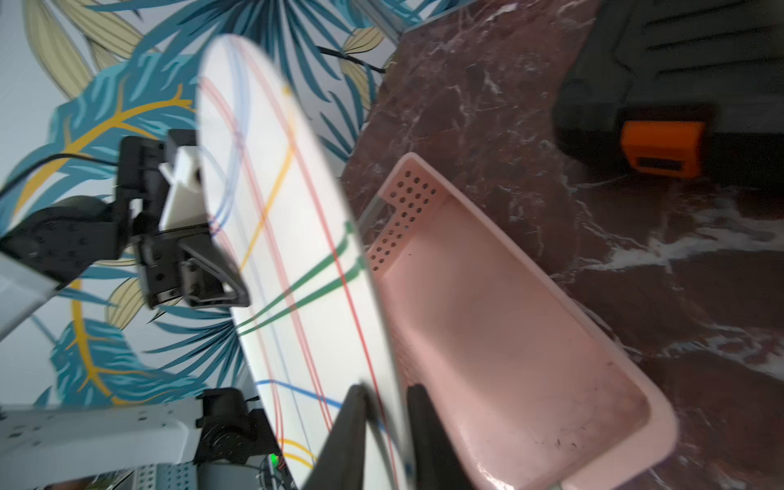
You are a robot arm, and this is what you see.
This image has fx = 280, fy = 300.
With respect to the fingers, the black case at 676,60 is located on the right.
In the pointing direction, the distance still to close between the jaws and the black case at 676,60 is 127 millimeters.
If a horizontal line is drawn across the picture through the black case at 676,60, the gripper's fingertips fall below it.
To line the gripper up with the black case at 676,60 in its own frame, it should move 169 millimeters to the right and 104 millimeters up.
